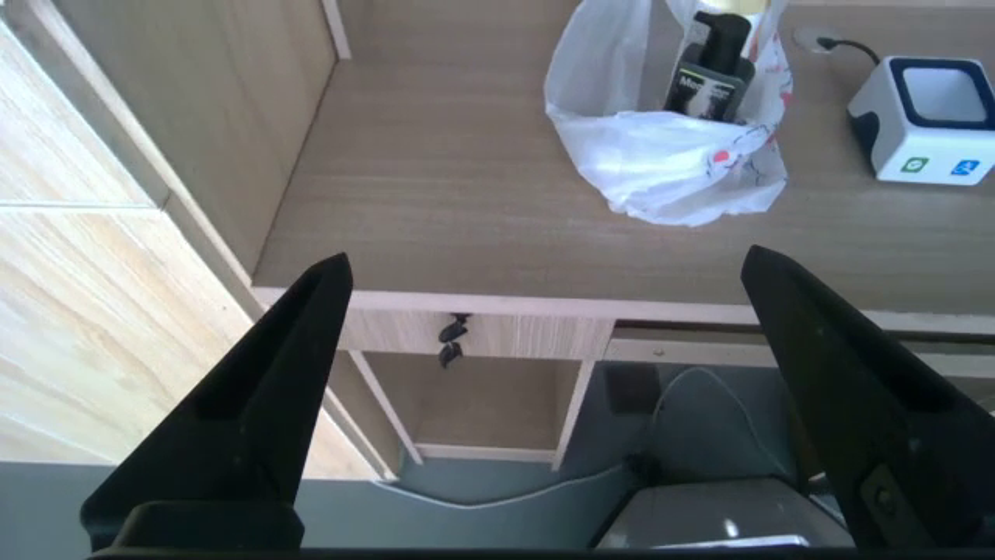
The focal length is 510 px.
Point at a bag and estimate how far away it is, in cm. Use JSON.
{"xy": [681, 170], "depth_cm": 42.9}
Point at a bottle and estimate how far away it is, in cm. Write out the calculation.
Location: (712, 75)
Opposite edges: (681, 56), (751, 78)
Size in the image = √((751 − 681)² + (78 − 56)²) = 73 px
Actual size ≈ 6.3 cm
Depth = focal length × actual size / size in the image = 510 × 6.3 / 73 = 44.0 cm
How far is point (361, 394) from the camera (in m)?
0.753
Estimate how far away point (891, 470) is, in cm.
8.2
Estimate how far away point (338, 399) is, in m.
0.679
